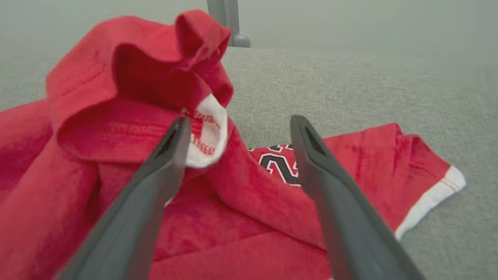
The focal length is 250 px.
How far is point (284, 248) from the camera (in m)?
0.11
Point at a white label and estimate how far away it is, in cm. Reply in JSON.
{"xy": [210, 135], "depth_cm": 11.2}
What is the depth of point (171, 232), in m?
0.13
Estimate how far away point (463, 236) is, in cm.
12.4
